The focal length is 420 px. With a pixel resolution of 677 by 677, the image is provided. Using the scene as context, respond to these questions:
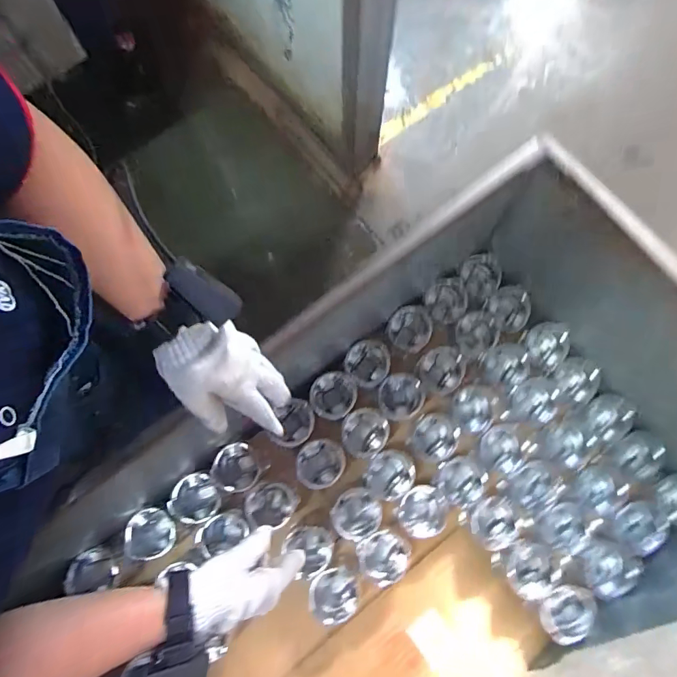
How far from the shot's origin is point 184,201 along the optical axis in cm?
154.5

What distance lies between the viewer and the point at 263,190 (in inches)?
60.92

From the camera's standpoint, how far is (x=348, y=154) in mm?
1384

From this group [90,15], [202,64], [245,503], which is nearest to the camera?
[245,503]

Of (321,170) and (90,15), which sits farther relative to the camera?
(321,170)

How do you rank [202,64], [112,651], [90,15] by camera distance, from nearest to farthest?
[112,651] → [90,15] → [202,64]

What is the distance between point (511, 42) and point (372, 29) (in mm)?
669

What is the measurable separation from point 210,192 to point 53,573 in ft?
4.052

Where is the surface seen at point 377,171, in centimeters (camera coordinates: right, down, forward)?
(13.1, -55.8, 142.6)

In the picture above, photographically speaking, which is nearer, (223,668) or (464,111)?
(223,668)

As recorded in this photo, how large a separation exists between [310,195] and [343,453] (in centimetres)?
99.9

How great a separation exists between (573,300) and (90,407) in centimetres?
85.2

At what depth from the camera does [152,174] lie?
1497 millimetres

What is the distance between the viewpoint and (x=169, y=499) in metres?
0.793

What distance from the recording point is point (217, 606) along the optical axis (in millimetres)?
463

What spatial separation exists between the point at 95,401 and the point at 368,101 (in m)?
1.158

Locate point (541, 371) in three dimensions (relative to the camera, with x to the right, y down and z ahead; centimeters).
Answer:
(43.1, 7.0, 89.2)

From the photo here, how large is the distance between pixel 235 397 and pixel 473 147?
1.357m

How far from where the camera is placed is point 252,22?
4.333ft

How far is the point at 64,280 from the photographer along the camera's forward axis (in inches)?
11.31

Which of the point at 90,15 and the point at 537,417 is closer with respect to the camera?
the point at 537,417

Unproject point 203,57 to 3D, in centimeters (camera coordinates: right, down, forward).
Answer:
(-45.0, -94.1, 144.0)

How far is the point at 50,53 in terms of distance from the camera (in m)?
0.893
